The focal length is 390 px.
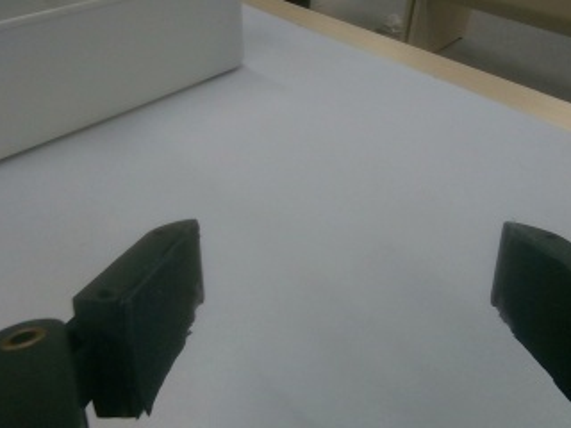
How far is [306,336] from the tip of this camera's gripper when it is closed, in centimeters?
10.8

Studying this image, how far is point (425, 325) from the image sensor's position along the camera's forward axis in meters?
0.202

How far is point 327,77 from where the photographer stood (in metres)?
0.396

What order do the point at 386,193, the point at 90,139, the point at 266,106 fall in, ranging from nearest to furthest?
the point at 386,193 < the point at 90,139 < the point at 266,106

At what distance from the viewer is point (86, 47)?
0.999 feet

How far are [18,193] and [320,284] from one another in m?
0.227

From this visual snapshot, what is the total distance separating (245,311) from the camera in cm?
21.5

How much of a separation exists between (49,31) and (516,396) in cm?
36.5

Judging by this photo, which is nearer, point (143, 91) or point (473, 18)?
point (143, 91)

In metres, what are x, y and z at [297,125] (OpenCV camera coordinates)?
(0.011, -0.077, 0.337)

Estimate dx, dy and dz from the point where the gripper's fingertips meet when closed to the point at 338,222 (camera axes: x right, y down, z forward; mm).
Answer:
(18, -1, 146)

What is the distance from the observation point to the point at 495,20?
6.971ft

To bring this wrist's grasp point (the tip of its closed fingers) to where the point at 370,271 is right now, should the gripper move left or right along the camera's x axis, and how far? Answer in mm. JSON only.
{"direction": "right", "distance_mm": 34}

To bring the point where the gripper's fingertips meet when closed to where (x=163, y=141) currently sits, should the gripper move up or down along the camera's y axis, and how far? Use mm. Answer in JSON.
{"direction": "up", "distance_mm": 66}

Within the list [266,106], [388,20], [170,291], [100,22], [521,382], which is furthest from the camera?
[388,20]

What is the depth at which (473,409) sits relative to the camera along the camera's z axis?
17.1 cm

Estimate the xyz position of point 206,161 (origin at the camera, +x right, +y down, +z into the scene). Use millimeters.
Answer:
(-61, -41, 307)

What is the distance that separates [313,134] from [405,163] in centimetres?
8.2

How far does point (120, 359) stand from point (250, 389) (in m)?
0.134

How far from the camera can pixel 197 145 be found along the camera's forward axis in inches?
12.70

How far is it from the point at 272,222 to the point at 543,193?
0.193 meters

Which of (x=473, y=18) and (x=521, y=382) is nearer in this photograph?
(x=521, y=382)

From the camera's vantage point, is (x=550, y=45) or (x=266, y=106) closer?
(x=266, y=106)

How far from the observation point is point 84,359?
0.067 metres

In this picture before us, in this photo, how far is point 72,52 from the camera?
30.0 cm

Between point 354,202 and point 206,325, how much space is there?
0.127 meters

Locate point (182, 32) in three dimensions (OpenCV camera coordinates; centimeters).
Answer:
(-9.0, -16.0, 34.9)
